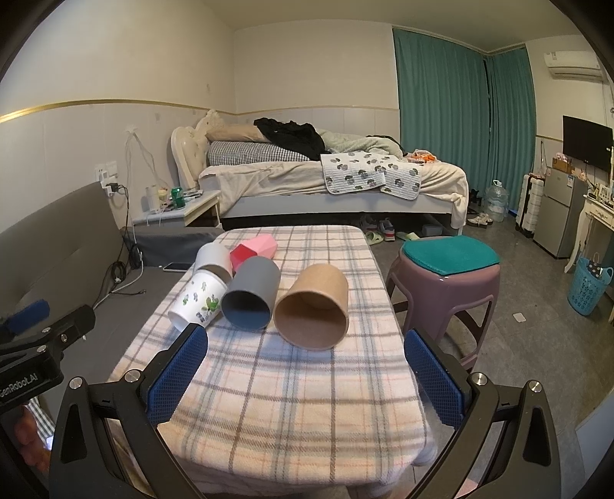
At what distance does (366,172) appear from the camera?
1.41 metres

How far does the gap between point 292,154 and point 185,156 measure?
0.76 meters

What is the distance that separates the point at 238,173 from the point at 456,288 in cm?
143.9

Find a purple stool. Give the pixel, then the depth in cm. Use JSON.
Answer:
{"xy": [445, 284], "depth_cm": 47.1}

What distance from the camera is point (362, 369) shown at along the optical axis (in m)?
0.24

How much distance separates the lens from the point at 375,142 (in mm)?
1652

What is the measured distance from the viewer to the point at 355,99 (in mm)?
2403

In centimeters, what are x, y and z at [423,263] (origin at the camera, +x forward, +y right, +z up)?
(52.2, 28.3, -1.2)

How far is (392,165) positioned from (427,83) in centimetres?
212.1

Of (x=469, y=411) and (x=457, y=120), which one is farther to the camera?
(x=457, y=120)

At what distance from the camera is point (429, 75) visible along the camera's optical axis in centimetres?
211.3

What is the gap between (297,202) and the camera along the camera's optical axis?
1.51 meters

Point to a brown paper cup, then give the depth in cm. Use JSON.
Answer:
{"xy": [312, 307], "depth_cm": 33.6}

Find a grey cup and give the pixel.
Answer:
(249, 293)

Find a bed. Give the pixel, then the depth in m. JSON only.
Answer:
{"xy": [281, 181], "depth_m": 1.485}

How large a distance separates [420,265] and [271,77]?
9.768 ft

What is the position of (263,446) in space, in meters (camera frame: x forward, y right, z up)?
(0.165, -0.039, -0.175)

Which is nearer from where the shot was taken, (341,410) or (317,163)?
(341,410)

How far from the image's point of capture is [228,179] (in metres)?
1.49

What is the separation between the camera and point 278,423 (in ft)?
0.62

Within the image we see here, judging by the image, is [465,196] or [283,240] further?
[465,196]

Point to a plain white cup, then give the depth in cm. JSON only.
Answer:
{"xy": [213, 259], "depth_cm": 36.0}
